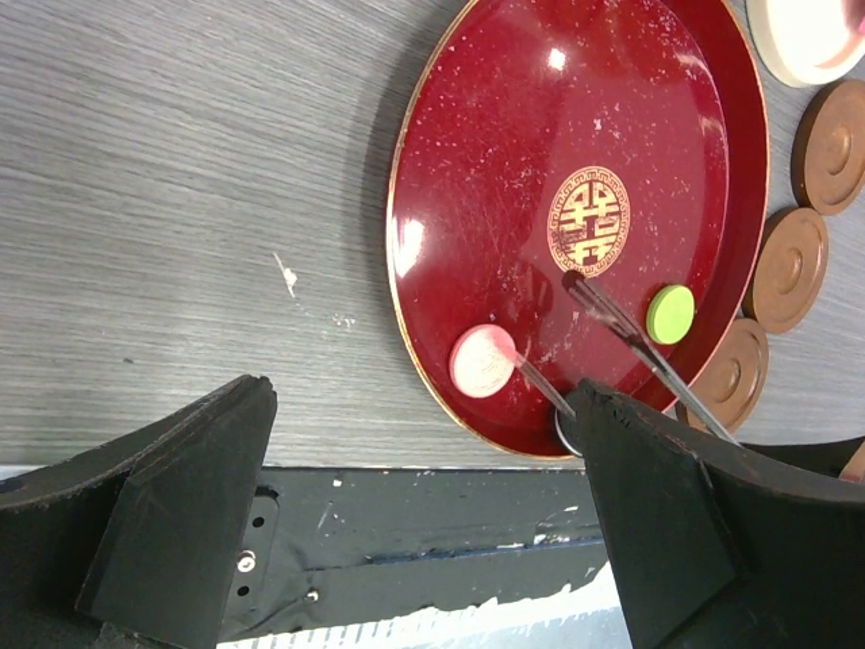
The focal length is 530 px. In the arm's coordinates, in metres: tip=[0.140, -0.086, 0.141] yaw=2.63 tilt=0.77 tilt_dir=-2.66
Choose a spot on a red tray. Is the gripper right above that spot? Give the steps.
Red tray: pixel (587, 135)
Spot straight below the gripper: (297, 304)
Gap right in the picture ≈ 0.179 m
Gap up in the picture ≈ 0.086 m
Picture right, in the arm's axes = (cos(yaw), sin(yaw)) = (cos(2.63), sin(2.63)) = (-0.872, 0.490)
Picture up, in the arm's axes = (-sin(yaw), cos(yaw)) = (-0.490, -0.872)
Move = gap right × picture right + gap up × picture up = 0.179 × (-0.872, 0.490) + 0.086 × (-0.490, -0.872) = (-0.198, 0.013) m
Goal = tip + move = (0.140, -0.086) + (-0.198, 0.013) = (-0.058, -0.073) m
Distance to move = √((-0.198)² + 0.013²) = 0.198 m
Lined up (within 0.02 m)? 0.198 ≥ 0.02, so no
